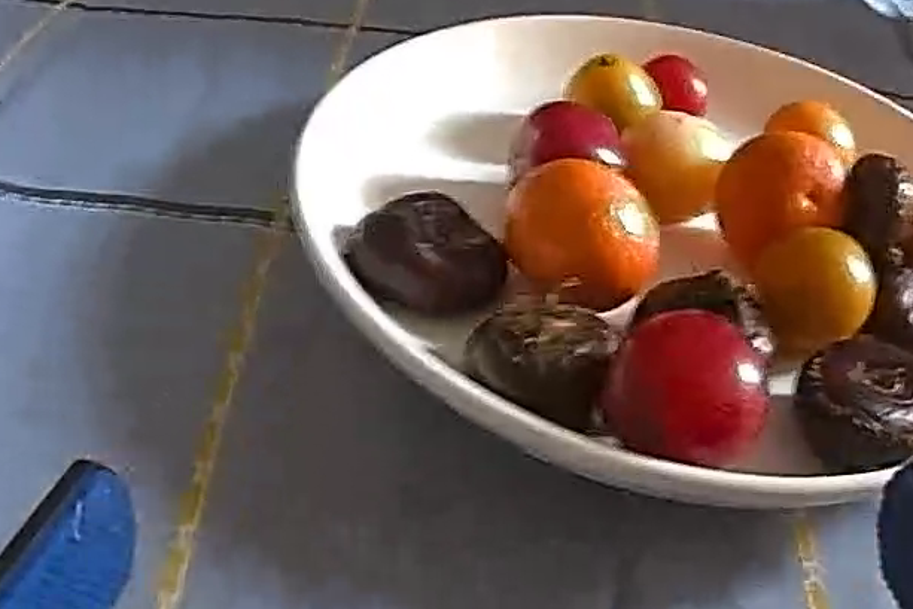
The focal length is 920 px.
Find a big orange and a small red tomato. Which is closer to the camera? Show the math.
Big orange: pixel (578, 221), depth ≈ 25.0 cm
Small red tomato: pixel (685, 381), depth ≈ 20.0 cm
Compare the depths: 20.0 < 25.0
Closer to the camera: small red tomato
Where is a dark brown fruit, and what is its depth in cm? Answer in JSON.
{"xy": [869, 402], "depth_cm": 22.2}
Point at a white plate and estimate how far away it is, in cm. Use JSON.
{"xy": [429, 113], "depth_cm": 34.6}
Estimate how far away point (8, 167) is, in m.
0.316
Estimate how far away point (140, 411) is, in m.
0.235
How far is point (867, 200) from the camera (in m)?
0.280
